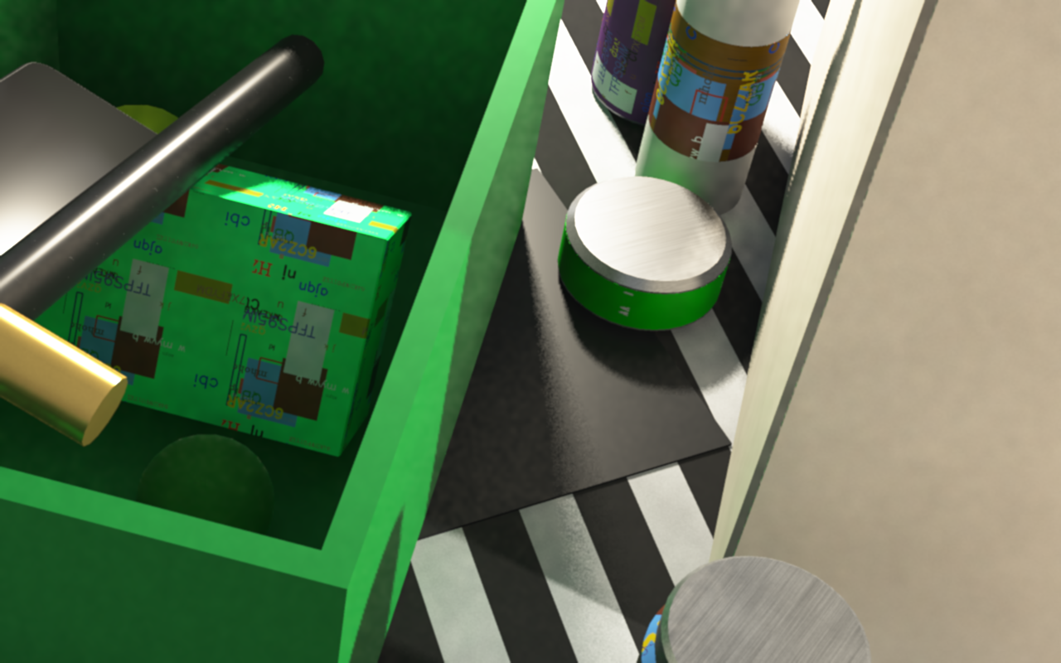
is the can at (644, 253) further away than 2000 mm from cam No
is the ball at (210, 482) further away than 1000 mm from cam No
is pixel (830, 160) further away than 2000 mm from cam No
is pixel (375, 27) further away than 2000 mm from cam No
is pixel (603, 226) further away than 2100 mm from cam No
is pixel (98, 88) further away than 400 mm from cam Yes
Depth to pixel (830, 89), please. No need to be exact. ~868 mm
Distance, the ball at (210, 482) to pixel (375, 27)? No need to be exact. ~258 mm
